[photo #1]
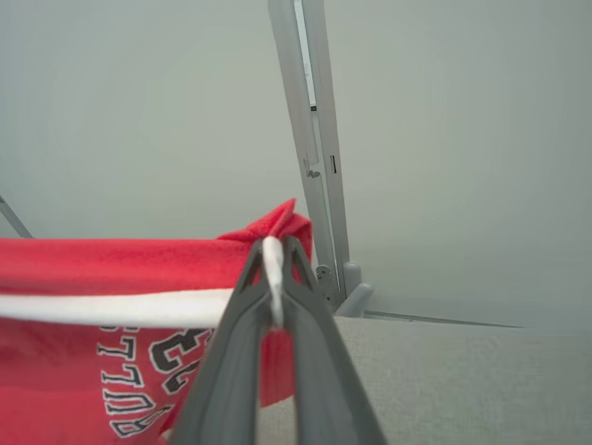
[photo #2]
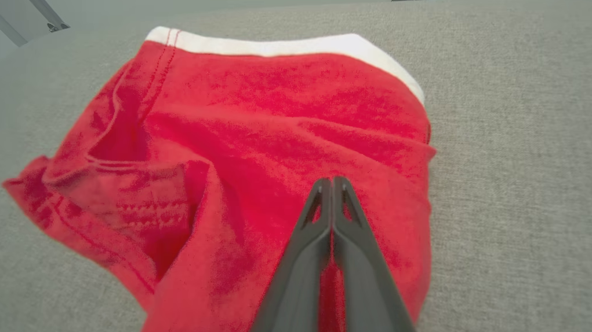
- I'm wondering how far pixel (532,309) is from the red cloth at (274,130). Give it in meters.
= 0.13
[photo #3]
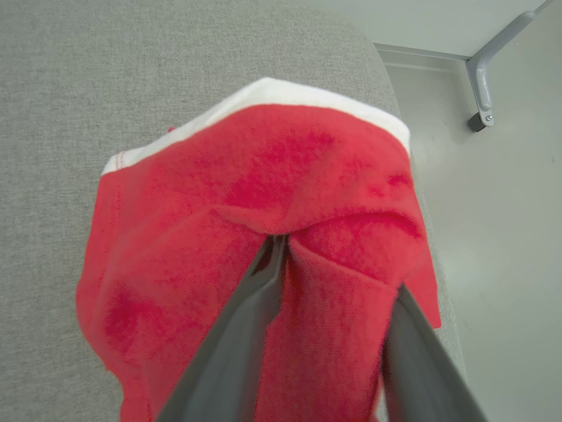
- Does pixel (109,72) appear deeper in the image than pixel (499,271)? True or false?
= false
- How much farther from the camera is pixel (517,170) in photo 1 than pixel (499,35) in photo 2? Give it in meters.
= 0.31
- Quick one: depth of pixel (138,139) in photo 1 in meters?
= 0.61
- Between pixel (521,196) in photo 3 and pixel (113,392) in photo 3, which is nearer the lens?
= pixel (113,392) in photo 3
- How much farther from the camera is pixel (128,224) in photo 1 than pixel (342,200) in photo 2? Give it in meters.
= 0.67
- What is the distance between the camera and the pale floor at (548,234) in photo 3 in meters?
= 0.61
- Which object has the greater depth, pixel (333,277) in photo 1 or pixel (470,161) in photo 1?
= pixel (333,277) in photo 1
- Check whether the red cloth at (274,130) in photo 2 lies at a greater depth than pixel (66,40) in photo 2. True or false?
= false
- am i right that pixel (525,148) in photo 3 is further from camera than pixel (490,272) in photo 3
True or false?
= true
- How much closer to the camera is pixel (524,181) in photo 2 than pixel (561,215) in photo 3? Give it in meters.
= 0.49
